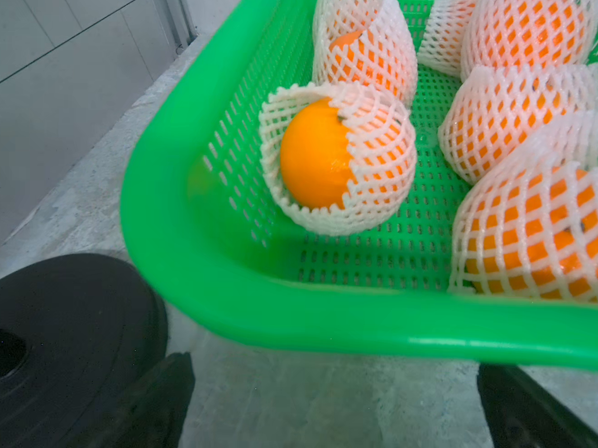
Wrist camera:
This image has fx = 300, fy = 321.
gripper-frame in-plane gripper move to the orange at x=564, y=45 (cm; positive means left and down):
[-14.7, -7.5]
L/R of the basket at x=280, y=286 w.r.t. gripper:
left
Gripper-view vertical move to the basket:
up
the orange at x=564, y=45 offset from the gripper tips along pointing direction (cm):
15.3
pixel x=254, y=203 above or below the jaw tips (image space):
above
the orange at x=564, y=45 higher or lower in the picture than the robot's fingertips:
higher
